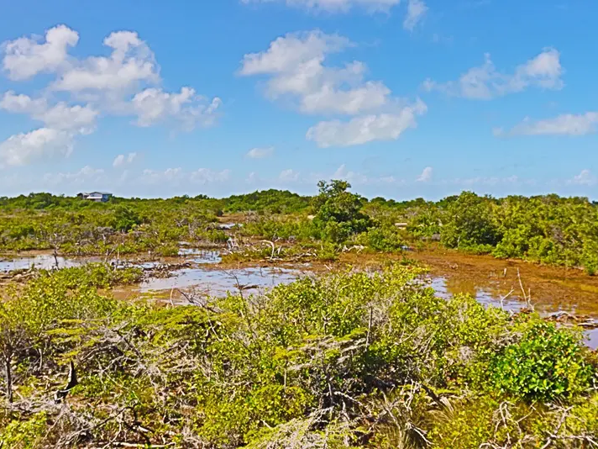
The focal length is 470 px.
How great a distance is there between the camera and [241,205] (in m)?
50.1

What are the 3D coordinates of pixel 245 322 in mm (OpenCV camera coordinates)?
(-667, 1223, 5901)

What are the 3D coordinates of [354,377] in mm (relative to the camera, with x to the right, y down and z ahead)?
(686, 1875, 5831)

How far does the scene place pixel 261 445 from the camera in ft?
13.7

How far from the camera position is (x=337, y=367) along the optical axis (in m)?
5.53

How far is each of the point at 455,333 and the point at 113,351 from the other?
4.48m

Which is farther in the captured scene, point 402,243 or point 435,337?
point 402,243

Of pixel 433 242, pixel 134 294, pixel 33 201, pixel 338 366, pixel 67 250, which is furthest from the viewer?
pixel 33 201

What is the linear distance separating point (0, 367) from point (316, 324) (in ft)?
13.8

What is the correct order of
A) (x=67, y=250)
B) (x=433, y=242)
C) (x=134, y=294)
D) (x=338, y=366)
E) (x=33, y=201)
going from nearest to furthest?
1. (x=338, y=366)
2. (x=134, y=294)
3. (x=67, y=250)
4. (x=433, y=242)
5. (x=33, y=201)

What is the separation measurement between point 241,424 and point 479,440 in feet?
7.71

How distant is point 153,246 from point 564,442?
71.7 ft

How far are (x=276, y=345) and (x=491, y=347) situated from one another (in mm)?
2750

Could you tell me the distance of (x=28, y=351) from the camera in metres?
6.53

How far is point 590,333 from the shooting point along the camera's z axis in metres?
10.6

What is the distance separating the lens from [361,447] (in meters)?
4.65

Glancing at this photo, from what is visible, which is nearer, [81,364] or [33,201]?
[81,364]

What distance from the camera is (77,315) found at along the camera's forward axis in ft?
22.8

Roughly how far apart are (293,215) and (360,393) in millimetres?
33106

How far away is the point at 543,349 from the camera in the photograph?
575 centimetres

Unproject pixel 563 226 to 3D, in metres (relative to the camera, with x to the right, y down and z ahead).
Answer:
(11.11, 0.09, 20.02)

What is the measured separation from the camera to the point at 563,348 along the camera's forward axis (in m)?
5.82
